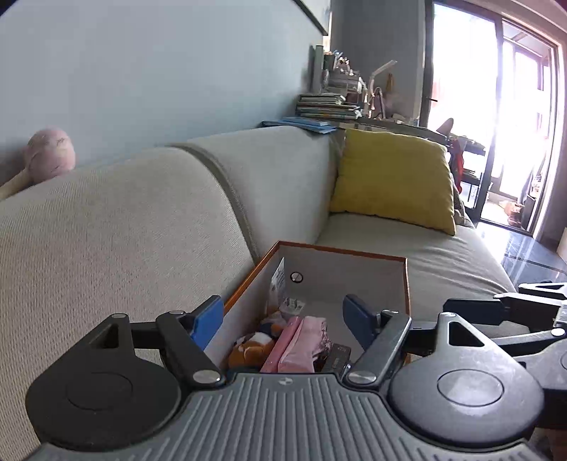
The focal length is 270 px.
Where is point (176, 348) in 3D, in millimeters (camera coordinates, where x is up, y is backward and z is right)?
(-33, -75, -33)

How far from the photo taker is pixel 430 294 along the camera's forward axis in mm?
452

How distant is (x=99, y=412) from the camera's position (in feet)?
0.13

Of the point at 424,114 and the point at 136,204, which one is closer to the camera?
the point at 136,204

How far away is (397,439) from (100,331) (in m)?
0.10

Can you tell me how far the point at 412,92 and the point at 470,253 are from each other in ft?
6.18

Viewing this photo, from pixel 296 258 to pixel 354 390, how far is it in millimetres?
395

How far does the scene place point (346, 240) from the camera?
646 mm

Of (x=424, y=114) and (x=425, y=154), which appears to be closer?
(x=425, y=154)

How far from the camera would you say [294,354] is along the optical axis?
0.26 meters

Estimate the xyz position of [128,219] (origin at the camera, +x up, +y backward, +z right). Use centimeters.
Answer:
(2.5, -23.9, -15.5)

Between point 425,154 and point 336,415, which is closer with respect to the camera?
point 336,415

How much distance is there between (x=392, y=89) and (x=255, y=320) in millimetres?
2289

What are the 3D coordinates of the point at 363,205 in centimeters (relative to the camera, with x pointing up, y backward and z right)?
(12.6, -82.2, 26.7)

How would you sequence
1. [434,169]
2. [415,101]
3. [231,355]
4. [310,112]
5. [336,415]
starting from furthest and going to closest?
[415,101] → [310,112] → [434,169] → [231,355] → [336,415]

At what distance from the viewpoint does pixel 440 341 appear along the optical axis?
7.1 cm

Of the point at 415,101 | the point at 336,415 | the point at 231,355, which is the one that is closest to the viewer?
the point at 336,415

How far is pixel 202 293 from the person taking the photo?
1.018ft

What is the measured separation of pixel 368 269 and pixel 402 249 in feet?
0.81

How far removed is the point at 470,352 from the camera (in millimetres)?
62

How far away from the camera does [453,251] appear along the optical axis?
1.965ft

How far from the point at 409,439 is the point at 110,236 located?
265 mm

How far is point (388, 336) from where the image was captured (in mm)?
81
